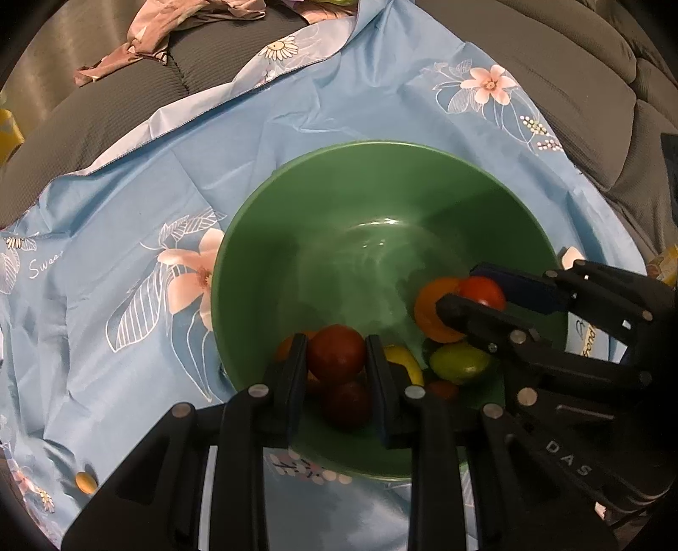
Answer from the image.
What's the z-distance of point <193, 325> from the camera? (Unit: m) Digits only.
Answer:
0.154
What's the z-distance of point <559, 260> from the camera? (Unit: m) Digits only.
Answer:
0.211
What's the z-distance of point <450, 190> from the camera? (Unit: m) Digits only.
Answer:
0.181
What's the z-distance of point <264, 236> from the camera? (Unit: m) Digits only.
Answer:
0.159
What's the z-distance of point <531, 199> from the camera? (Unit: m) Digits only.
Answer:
0.268
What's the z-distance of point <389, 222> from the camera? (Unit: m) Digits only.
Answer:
0.213
